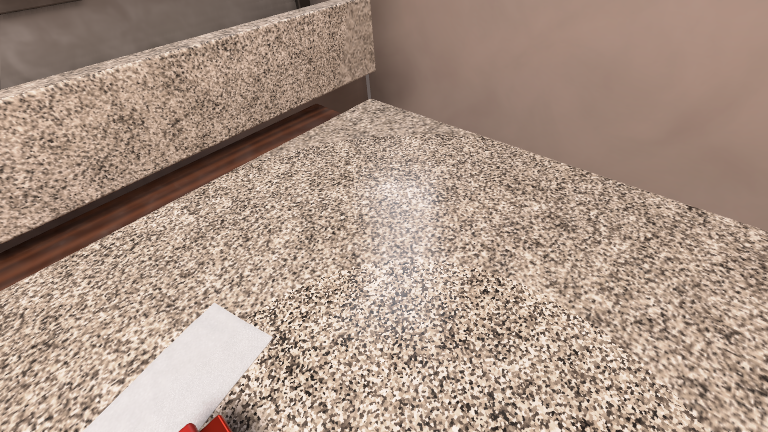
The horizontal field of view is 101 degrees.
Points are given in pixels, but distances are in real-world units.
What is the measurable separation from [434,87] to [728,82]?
1164 millimetres

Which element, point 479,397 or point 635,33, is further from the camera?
point 635,33

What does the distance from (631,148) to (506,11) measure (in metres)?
0.768

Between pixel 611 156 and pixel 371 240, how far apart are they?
4.289 ft

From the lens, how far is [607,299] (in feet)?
1.538

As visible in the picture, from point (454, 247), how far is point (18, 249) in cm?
96.4

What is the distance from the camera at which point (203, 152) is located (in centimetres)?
155.8

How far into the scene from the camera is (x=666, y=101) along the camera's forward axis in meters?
1.143

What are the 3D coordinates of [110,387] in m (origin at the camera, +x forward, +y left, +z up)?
(0.425, 0.367, -0.230)

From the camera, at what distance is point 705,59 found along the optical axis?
102.1 cm

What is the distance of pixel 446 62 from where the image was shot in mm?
1650

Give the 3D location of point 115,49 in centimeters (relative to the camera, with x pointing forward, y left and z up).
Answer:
(76.4, 64.8, 40.2)

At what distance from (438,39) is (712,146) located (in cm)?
120.4

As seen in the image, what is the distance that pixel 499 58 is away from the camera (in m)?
1.457

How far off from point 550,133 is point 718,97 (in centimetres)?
54.7

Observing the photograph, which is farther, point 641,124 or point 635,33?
point 641,124

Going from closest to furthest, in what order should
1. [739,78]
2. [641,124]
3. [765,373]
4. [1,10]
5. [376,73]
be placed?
[765,373] → [1,10] → [739,78] → [641,124] → [376,73]

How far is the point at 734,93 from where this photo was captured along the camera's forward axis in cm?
101.9

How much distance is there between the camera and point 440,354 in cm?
42.8

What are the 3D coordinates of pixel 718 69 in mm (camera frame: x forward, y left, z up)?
(1014, -1071, 469)

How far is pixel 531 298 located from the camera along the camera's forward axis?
1.569 feet

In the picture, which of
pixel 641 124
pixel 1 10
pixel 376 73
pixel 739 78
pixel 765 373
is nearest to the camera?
pixel 765 373

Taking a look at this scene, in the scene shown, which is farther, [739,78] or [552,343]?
[739,78]
